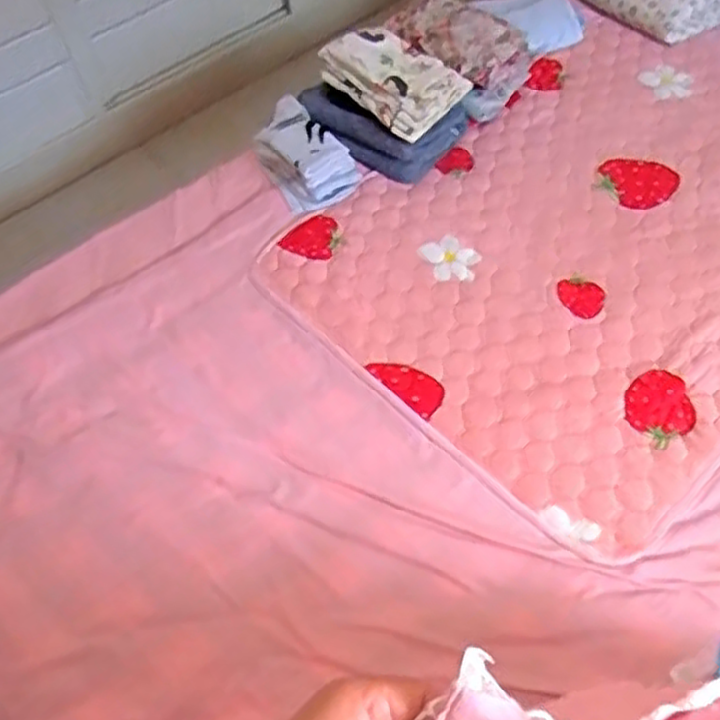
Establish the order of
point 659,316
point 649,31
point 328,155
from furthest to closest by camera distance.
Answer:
1. point 649,31
2. point 328,155
3. point 659,316

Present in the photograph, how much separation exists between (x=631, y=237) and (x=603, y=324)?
0.177 m

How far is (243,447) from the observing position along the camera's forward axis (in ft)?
3.146

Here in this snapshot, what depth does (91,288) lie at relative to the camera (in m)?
1.142

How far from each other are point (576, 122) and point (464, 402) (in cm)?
60.4

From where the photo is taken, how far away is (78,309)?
111.5 centimetres

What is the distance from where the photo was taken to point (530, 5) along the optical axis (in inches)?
57.80

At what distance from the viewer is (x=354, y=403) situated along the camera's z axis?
100.4 centimetres

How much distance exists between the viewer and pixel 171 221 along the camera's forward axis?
1201mm

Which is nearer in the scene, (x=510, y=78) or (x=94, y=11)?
(x=510, y=78)

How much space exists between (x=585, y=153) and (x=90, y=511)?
956 mm

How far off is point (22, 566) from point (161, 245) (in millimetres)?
528

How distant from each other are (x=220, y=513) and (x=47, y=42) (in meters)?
1.413

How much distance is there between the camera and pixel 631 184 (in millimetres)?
1210

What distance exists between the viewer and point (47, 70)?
1.848 meters

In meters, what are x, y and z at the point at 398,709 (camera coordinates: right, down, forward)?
(0.018, 0.166, 0.351)

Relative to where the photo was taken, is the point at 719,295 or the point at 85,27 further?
the point at 85,27

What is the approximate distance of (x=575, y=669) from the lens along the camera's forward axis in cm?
79.1

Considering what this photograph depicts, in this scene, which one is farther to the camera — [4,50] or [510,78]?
[4,50]

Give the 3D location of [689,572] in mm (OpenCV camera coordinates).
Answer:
(377, 244, 849)

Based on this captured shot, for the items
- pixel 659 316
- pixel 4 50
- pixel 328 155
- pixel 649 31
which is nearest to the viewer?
pixel 659 316

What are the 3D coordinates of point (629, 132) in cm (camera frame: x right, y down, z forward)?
(46.0, -38.9, 126.5)

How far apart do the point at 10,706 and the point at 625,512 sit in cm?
72.5
